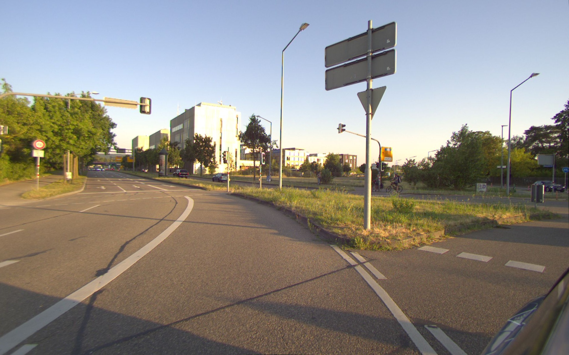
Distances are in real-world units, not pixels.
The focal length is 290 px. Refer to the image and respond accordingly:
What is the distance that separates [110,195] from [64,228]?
12.4 m

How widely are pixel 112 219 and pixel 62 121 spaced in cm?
2483

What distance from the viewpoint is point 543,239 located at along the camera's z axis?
7011 mm

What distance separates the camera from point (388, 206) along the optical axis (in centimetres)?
1201

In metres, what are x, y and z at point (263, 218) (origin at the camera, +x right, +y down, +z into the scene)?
(-0.57, 1.44, 9.91)

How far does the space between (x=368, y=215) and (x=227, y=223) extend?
4.24m

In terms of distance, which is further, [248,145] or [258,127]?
[248,145]

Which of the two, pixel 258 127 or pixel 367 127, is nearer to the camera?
pixel 367 127

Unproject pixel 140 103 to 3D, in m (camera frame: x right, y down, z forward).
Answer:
(-8.47, -4.10, 17.85)

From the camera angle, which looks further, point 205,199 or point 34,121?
point 34,121

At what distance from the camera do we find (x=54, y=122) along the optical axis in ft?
91.4

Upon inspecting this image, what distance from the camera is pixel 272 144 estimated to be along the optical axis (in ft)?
164

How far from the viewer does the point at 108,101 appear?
16.9 meters

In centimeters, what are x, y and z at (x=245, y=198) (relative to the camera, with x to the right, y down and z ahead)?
(-205, 136, 1723)

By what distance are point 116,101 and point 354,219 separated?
1562 cm

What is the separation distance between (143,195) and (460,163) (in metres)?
34.8

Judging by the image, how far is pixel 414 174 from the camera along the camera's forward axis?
36.9 m

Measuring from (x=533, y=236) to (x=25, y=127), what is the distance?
3141 centimetres

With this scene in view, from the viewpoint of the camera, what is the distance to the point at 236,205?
542 inches

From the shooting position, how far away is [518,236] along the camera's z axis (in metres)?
7.34

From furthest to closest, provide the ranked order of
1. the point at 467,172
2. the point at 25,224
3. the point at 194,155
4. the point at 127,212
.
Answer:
the point at 194,155 → the point at 467,172 → the point at 127,212 → the point at 25,224

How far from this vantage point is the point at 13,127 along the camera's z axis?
75.2ft

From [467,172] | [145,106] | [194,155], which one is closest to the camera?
[145,106]
